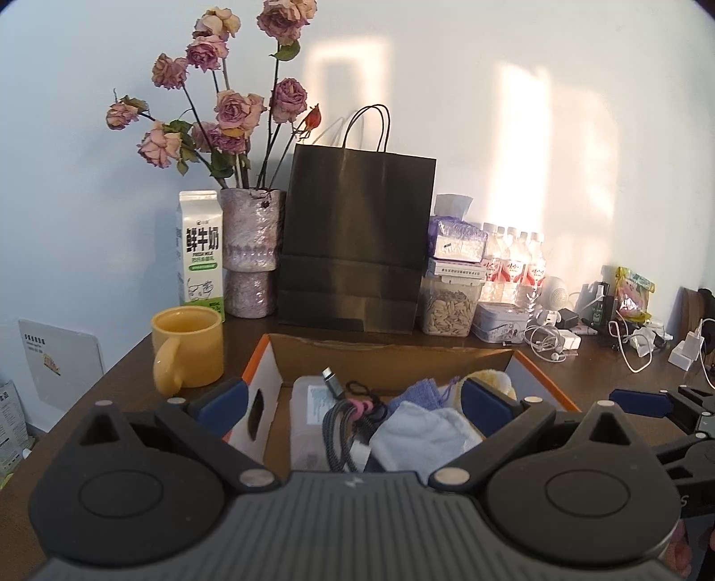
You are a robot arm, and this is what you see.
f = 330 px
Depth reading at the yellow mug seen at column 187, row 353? 35.5 centimetres.
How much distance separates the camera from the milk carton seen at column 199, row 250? 51.7 centimetres.
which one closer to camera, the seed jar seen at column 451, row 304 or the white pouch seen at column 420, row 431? The white pouch.
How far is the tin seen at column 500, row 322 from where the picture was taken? 61.6 centimetres.
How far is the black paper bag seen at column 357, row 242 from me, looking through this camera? 59.1 centimetres.
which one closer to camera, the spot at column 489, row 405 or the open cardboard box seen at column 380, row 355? The spot at column 489, row 405.
